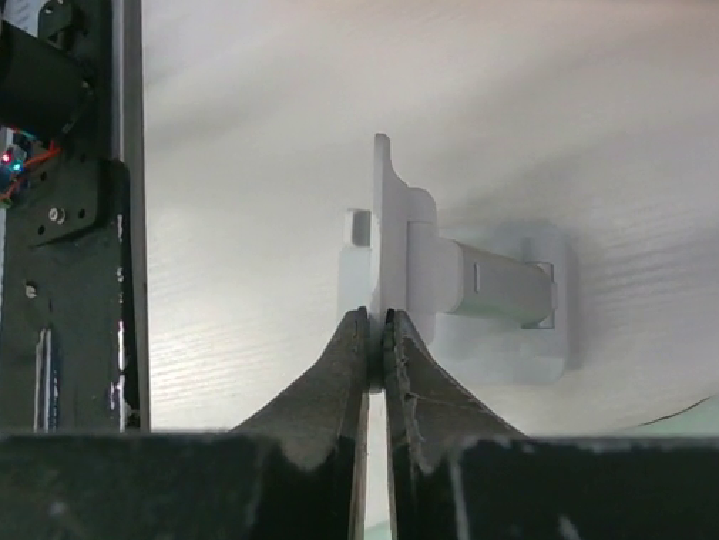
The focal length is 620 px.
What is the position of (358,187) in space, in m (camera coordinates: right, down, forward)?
(0.000, -0.042, 0.312)

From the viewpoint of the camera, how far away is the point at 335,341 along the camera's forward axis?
0.12 m

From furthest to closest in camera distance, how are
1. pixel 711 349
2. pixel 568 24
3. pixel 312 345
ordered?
pixel 312 345 > pixel 568 24 > pixel 711 349

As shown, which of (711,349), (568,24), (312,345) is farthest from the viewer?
(312,345)

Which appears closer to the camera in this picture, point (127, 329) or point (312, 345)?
point (312, 345)

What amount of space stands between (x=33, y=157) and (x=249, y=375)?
23.5cm

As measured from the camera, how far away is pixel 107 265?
39.0 centimetres

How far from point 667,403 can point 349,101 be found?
0.21 m

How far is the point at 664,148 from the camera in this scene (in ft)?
0.80

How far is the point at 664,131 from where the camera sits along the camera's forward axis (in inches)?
9.60

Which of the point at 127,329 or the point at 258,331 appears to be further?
the point at 127,329

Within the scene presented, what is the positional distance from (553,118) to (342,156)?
10.9 cm

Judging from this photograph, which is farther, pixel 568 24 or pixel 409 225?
pixel 568 24

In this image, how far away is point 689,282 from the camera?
0.754ft

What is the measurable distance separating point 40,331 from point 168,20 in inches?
8.73

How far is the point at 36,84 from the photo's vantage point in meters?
0.39

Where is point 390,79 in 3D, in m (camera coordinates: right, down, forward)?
(0.016, -0.099, 0.315)

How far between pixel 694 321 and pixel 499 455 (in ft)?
0.74

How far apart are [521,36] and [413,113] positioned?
62 mm

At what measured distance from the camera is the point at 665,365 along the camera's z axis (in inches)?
9.01

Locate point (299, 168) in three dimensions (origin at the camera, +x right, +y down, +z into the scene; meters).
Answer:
(-0.032, -0.055, 0.334)

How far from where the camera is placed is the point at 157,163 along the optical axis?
0.39 metres

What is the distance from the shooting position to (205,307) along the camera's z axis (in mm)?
348
